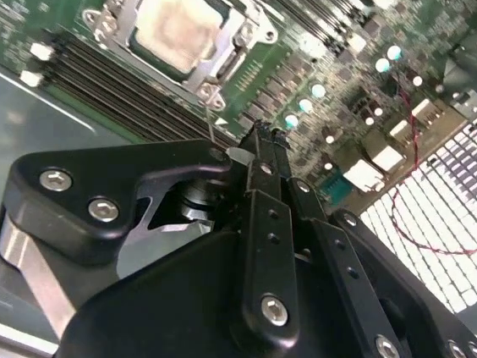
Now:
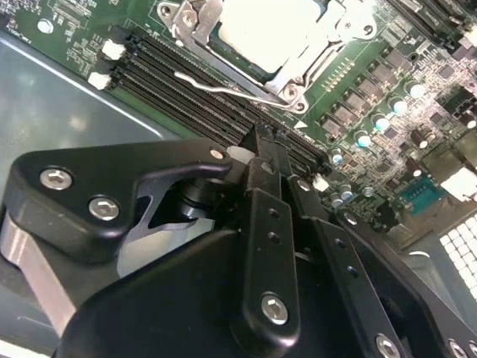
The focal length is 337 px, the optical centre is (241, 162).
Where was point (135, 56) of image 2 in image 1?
[65, 57]
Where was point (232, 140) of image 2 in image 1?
[160, 135]
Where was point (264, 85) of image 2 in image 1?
[181, 84]
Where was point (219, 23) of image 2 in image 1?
[136, 28]
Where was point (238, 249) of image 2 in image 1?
on the gripper
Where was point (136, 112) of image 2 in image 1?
[71, 108]
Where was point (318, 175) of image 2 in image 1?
hidden
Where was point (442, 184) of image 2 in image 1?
[345, 175]
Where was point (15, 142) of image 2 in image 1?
out of view
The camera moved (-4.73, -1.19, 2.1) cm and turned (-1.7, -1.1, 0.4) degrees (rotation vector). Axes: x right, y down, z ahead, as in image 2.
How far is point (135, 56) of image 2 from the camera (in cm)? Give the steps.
Match in image 1: (65, 57)
Lens distortion: small
Without the rotation = (65, 57) rotated by (1.7, 1.1, -0.4) degrees = (71, 48)
Disparity in x = 71 - 135 = -64 px
Pixels from centre = 71 - 241 = -170 px
Depth = (focal length * move right - pixels from centre * move ahead) / disparity = (337 * (-4.73) - (-170) * 2.1) / (-64) = (-1594.01 - (-357)) / (-64) = -1237.01 / (-64) = 19.3 cm
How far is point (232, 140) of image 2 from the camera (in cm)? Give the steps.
Match in image 1: (160, 135)
Lens distortion: small
Without the rotation = (160, 135) rotated by (1.7, 1.1, -0.4) degrees = (166, 126)
Disparity in x = 166 - 232 = -66 px
Pixels from centre = 166 - 241 = -75 px
Depth = (focal length * move right - pixels from centre * move ahead) / disparity = (337 * (-4.73) - (-75) * 2.1) / (-66) = (-1594.01 - (-157.5)) / (-66) = -1436.51 / (-66) = 21.8 cm
